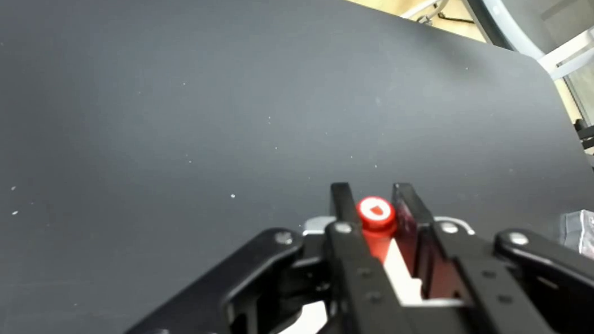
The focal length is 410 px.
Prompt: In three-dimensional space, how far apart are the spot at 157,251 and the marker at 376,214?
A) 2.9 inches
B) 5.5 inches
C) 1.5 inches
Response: B

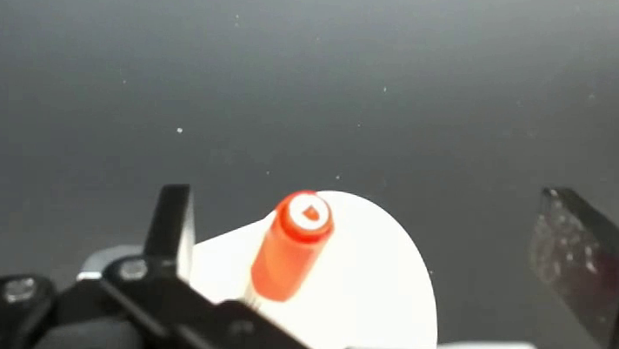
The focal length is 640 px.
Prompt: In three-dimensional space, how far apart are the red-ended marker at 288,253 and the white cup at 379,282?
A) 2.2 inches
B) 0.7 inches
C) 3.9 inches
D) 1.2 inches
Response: A

